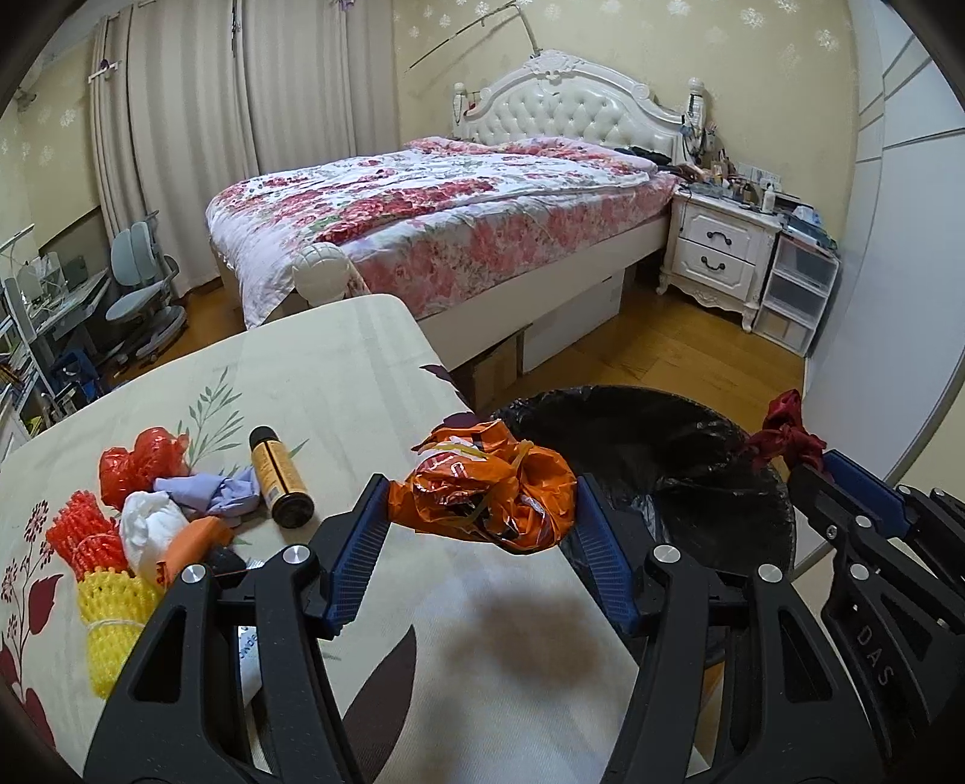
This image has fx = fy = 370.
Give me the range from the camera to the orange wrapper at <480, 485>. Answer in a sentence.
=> The distance between the lens and the orange wrapper at <480, 485> is 9.8 cm.
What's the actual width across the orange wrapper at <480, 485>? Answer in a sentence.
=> The width of the orange wrapper at <480, 485> is 4.7 cm.
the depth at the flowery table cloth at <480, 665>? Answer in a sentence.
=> The distance between the lens and the flowery table cloth at <480, 665> is 12.1 cm.
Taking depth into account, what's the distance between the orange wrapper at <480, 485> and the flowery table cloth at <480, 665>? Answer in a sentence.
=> From the orange wrapper at <480, 485> to the flowery table cloth at <480, 665> it is 9.0 cm.
